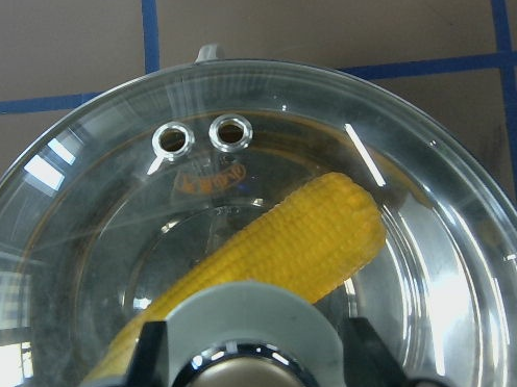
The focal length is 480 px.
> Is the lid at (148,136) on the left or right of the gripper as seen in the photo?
left
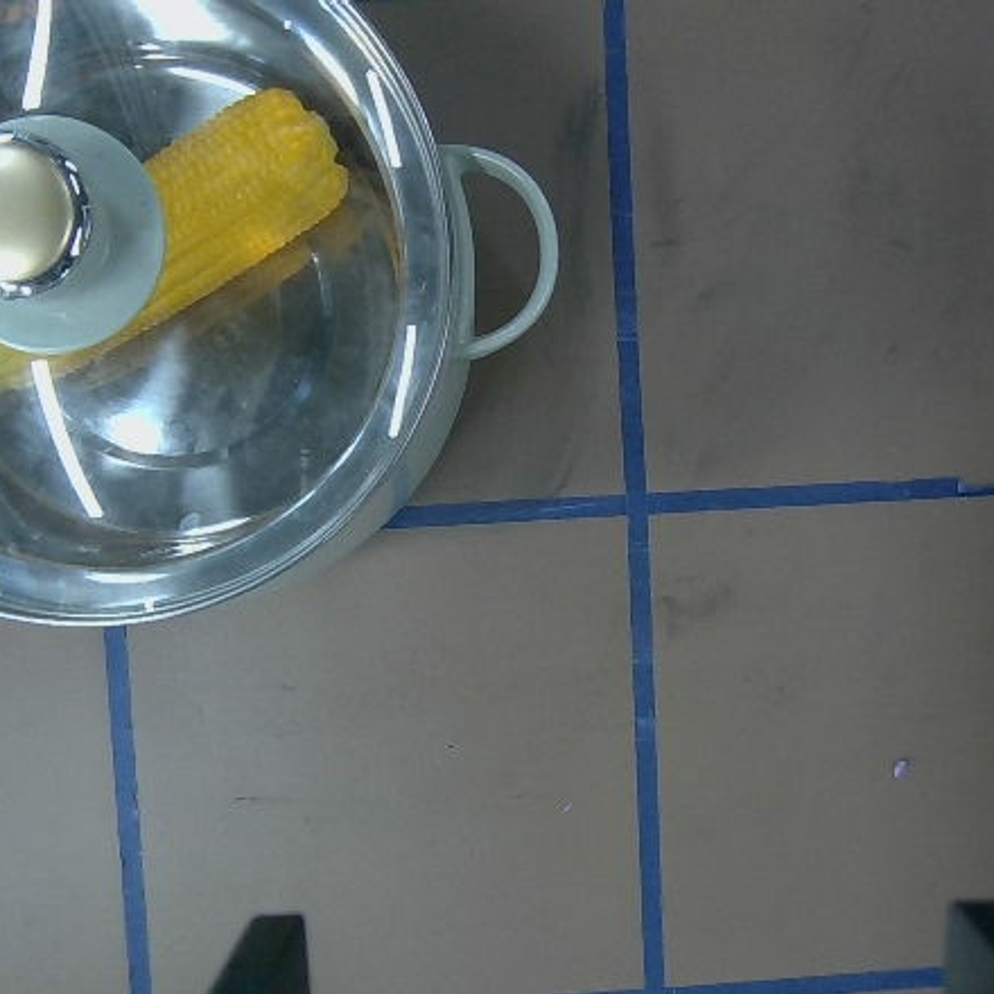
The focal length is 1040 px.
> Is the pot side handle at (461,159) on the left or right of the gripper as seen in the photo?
left
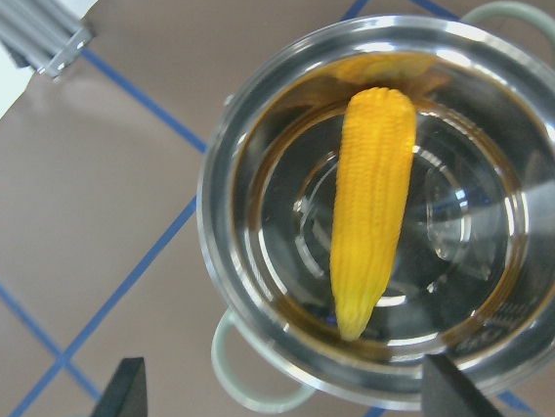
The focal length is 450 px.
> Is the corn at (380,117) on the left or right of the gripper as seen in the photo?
right
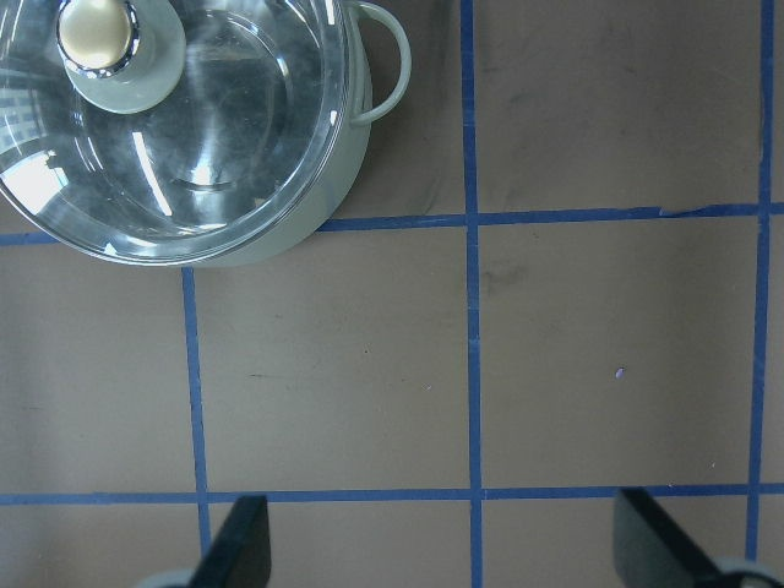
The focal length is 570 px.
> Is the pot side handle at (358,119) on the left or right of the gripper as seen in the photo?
left
